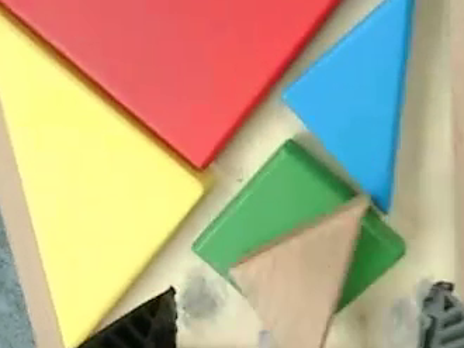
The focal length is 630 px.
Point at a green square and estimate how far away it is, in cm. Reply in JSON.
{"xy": [284, 210], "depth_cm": 14.2}
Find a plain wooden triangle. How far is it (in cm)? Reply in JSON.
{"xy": [305, 281], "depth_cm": 14.0}
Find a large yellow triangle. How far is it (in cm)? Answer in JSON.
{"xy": [94, 175], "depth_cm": 15.4}
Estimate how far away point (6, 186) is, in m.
0.164
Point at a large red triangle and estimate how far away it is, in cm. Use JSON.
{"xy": [201, 20], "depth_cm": 13.2}
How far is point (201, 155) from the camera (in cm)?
14.3
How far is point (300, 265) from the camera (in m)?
0.139
